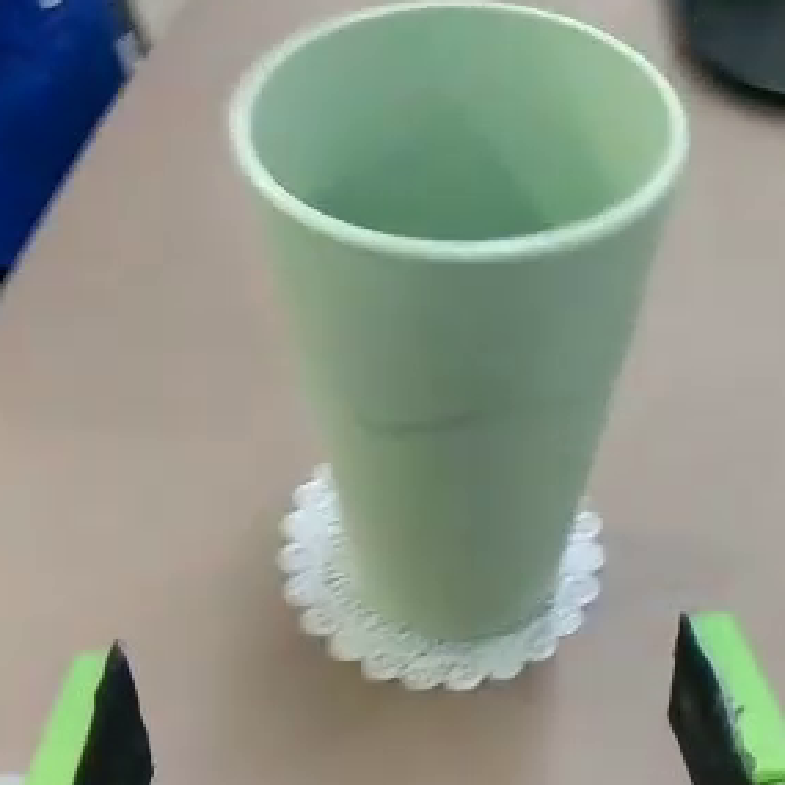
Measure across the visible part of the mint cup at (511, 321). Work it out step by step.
Real size: about 12.5 cm
Endpoints: (422, 3), (569, 525)
Apparent size = sqrt((569 - 422)^2 + (525 - 3)^2) = 542 px
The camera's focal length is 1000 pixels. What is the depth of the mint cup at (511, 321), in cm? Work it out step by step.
Depth = focal length * real size / apparent size = 1000 * 12.5 / 542 = 23.1 cm
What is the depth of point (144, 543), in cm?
29.5
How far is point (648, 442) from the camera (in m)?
0.32
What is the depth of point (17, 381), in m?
0.34
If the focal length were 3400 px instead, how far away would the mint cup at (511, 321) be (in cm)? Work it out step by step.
Depth = focal length * real size / apparent size = 3400 * 12.5 / 542 = 78.4 cm
